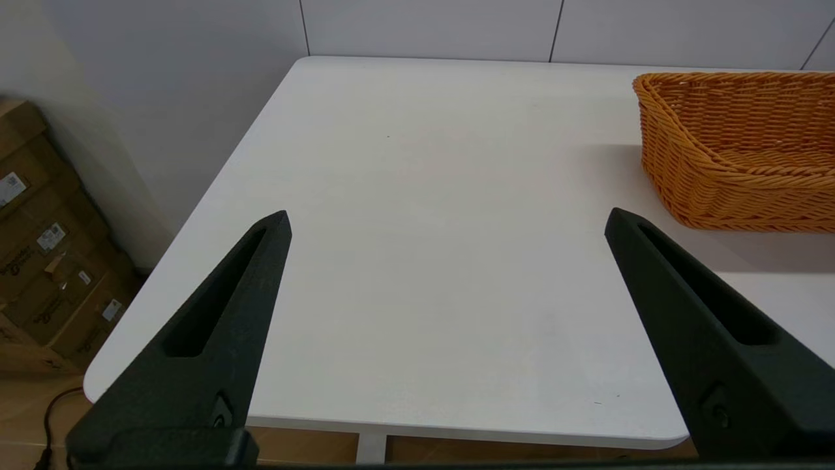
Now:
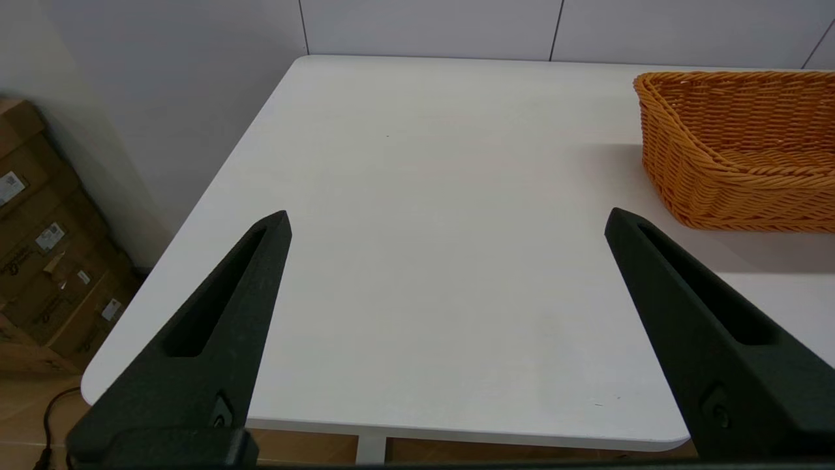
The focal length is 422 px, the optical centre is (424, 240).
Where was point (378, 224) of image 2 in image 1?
[378, 224]
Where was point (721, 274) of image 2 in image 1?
[721, 274]
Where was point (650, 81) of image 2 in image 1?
[649, 81]
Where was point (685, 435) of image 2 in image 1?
[684, 433]
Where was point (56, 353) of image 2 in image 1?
[57, 353]
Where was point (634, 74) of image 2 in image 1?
[633, 75]
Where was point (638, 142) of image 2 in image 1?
[637, 143]
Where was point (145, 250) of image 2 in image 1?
[146, 250]
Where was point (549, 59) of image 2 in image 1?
[549, 60]
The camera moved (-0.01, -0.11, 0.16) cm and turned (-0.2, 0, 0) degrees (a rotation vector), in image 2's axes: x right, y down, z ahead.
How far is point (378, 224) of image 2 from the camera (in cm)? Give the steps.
In image 1: (378, 224)
Lens distortion: small
Without the rotation = (378, 224) rotated by (0.2, 0, 0) degrees = (378, 223)
Shift in y = 223 − 224 = -1 px, too small to triangulate
Depth by eye ≈ 40.3 cm
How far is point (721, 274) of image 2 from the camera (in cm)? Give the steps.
In image 1: (721, 274)
Lens distortion: small
Without the rotation = (721, 274) rotated by (0.2, 0, 0) degrees = (721, 273)
Shift in y = 273 − 274 = -1 px, too small to triangulate
Depth by eye ≈ 36.5 cm
